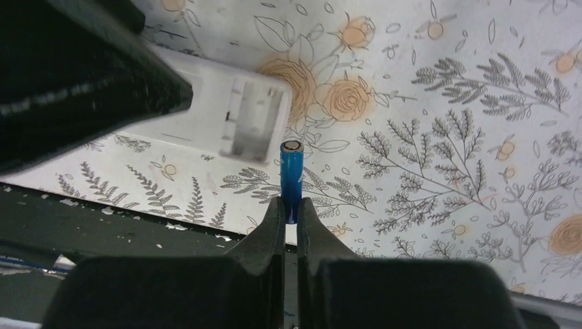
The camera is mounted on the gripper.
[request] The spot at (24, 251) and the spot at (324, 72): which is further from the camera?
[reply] the spot at (24, 251)
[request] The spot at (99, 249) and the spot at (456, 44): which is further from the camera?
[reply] the spot at (99, 249)
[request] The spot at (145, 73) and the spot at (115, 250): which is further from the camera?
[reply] the spot at (115, 250)
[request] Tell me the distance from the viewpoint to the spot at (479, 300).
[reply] 31mm
